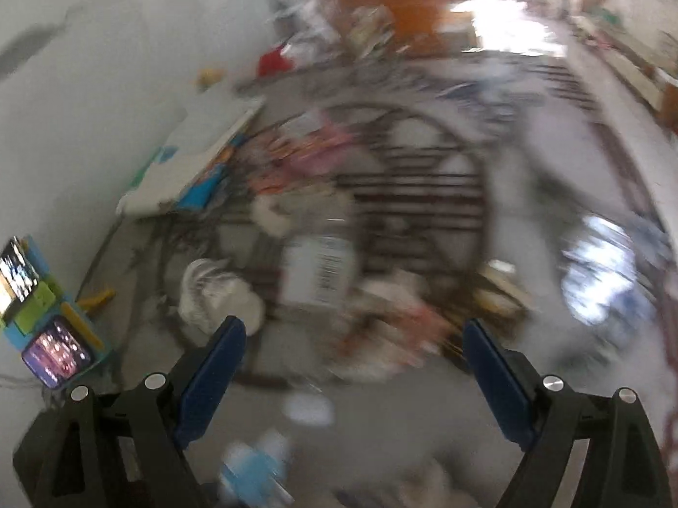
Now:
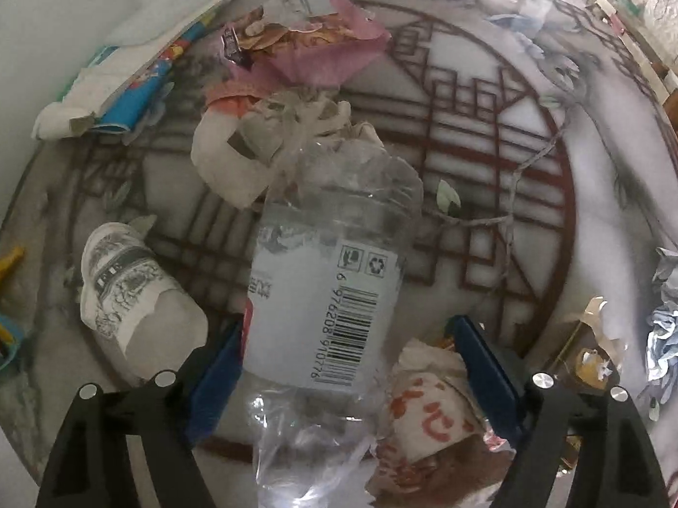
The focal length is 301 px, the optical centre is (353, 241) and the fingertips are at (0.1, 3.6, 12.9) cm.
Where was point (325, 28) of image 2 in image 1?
[317, 140]
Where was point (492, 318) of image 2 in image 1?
[426, 287]
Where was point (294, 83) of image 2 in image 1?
[303, 175]
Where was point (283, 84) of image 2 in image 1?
[297, 177]
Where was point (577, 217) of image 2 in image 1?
[492, 220]
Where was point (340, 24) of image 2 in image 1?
[326, 136]
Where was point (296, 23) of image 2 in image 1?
[301, 139]
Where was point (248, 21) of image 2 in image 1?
[272, 137]
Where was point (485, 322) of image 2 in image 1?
[422, 289]
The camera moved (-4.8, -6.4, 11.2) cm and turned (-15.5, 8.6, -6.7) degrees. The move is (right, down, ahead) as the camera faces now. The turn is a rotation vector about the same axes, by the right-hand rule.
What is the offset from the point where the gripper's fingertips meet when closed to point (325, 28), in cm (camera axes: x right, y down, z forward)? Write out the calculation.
In image 1: (317, 140)
Lens distortion: large, but it mostly cancels out here
Corrected for the turn = (317, 140) rotated by (15.5, -8.6, 6.7) degrees = (281, 25)
Parallax in x = 281 − 325 = -44 px
Pixels from centre = 281 − 353 = -72 px
Depth = (focal length × move right − pixels from centre × move ahead) ÷ parallax = (301 × (-4.8) − (-72) × 11.2) ÷ (-44) = (-1444.8 − (-806.4)) ÷ (-44) = -638.4 ÷ (-44) = 14.5 cm
Right of the camera ≈ -1.6 cm
Down from the camera ≈ -12.7 cm
From the fingertips = (right, down, depth) − fingertips = (-1.6, -12.7, 14.5) − (0.1, 3.6, 12.9) = (-1.7, -16.3, 1.6) cm
Between the fingers? no
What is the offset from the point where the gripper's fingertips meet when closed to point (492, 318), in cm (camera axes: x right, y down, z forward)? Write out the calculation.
In image 1: (426, 287)
Lens distortion: too large to triangulate
Estimated depth ≈ 13.8 cm
Right of the camera ≈ 7.1 cm
Down from the camera ≈ 4.0 cm
From the fingertips = (right, down, depth) − fingertips = (7.1, 4.0, 13.8) − (0.1, 3.6, 12.9) = (7.0, 0.4, 0.9) cm
Between the fingers? no
